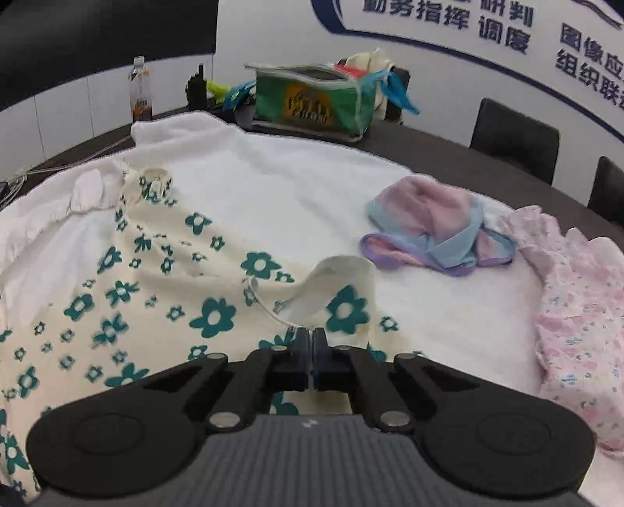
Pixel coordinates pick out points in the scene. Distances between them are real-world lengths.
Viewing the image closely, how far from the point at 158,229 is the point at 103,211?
129 mm

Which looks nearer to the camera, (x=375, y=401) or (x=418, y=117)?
(x=375, y=401)

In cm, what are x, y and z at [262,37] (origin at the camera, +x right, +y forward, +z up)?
(-49.5, 220.9, 225.6)

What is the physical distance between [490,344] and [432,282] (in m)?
0.086

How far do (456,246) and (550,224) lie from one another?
235 millimetres

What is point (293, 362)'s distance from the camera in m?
0.092

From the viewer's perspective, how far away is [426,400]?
0.064m

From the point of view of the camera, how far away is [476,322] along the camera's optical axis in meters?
0.236

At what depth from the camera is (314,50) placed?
217.2 centimetres

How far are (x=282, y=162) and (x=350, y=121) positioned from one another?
253mm

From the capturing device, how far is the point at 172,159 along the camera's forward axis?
1.426ft

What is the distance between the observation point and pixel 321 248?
11.58 inches

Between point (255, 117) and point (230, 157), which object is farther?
point (255, 117)

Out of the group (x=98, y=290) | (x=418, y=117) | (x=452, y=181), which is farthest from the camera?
(x=418, y=117)

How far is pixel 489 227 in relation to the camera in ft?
1.091

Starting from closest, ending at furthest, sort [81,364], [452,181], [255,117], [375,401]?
1. [375,401]
2. [81,364]
3. [452,181]
4. [255,117]

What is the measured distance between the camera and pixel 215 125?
0.518 meters

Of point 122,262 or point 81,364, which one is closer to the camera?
point 81,364

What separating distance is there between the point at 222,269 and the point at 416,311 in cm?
17.0

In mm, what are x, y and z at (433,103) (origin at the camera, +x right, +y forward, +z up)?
(1011, 2003, 1350)

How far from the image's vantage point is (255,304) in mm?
210

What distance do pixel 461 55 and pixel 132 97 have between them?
231.9 centimetres

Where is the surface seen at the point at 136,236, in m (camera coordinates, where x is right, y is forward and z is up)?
(-0.180, 0.259, 0.030)
